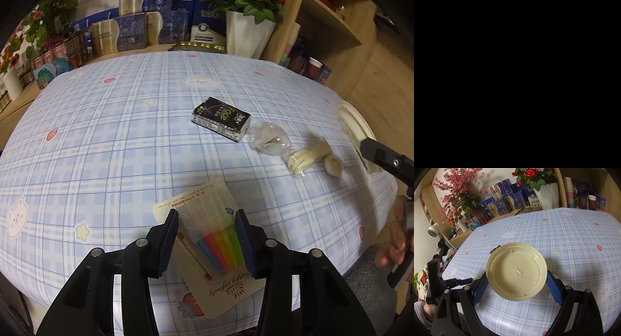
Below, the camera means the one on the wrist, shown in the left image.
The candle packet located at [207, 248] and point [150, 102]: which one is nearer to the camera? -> the candle packet located at [207, 248]
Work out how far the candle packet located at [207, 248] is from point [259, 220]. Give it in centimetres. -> 5.6 centimetres
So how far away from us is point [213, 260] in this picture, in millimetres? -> 116 millimetres
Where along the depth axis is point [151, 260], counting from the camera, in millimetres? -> 66 millimetres
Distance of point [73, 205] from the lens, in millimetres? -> 115 millimetres
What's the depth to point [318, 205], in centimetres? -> 15.6 centimetres
